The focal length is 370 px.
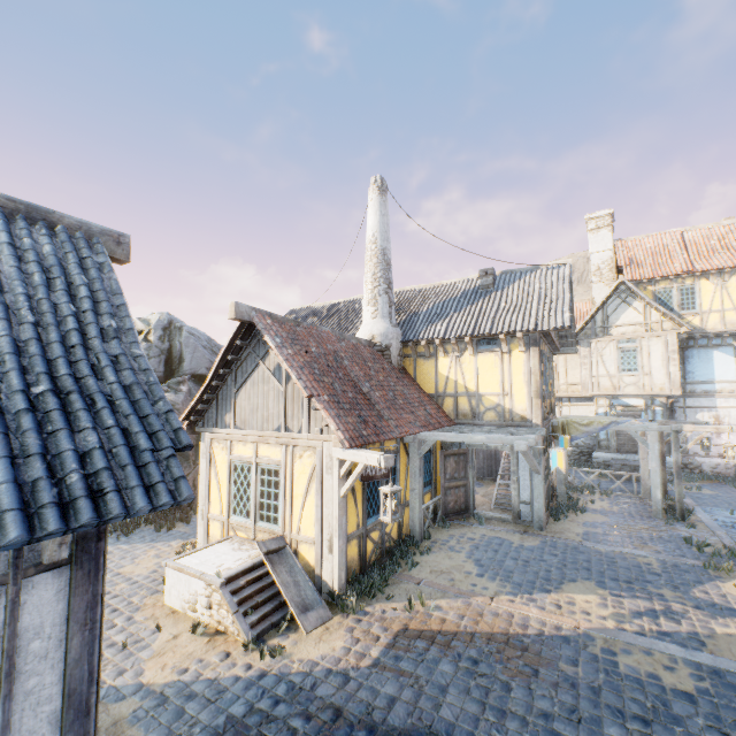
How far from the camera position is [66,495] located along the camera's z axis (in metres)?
2.61

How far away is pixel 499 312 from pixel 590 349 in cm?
1060

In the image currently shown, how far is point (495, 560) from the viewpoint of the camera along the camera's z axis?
28.7ft

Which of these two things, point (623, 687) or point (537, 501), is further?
point (537, 501)

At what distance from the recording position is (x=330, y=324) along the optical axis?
54.5ft

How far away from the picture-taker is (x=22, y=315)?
3.34 meters

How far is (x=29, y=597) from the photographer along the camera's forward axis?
299cm

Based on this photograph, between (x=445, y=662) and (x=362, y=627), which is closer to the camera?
(x=445, y=662)

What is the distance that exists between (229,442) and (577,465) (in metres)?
19.5

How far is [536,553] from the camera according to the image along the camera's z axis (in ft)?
29.9

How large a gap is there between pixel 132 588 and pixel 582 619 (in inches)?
339

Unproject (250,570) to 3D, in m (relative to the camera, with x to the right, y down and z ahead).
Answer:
(-2.19, 3.77, 6.84)

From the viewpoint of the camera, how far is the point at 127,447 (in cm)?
312

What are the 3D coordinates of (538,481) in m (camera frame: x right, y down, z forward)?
(5.02, 3.33, 10.82)

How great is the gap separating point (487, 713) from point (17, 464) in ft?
18.4

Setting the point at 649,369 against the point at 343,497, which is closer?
the point at 343,497

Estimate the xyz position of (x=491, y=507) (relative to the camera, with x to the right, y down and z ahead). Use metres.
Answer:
(4.33, 4.89, 12.88)

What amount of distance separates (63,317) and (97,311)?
380 mm

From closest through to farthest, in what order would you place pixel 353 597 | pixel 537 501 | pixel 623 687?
1. pixel 623 687
2. pixel 353 597
3. pixel 537 501

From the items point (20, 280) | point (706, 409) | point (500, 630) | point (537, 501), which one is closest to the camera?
point (20, 280)

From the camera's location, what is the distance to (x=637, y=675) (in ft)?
16.8

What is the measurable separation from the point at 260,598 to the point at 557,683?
15.3 ft

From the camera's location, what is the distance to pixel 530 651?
561cm
